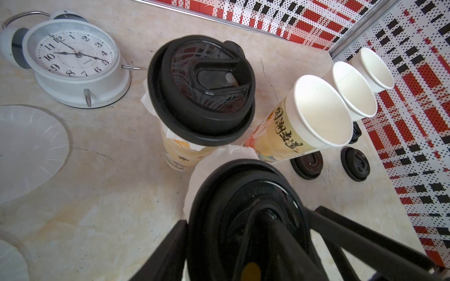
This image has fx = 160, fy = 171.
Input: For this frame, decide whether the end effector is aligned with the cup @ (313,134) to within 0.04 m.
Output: no
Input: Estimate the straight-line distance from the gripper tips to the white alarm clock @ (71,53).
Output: Close to 11.8 in.
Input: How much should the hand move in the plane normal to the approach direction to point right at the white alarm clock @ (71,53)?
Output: Go 8.6 in left and 3.5 in up.
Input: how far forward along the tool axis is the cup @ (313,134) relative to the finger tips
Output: 3.2 in from the fingertips.
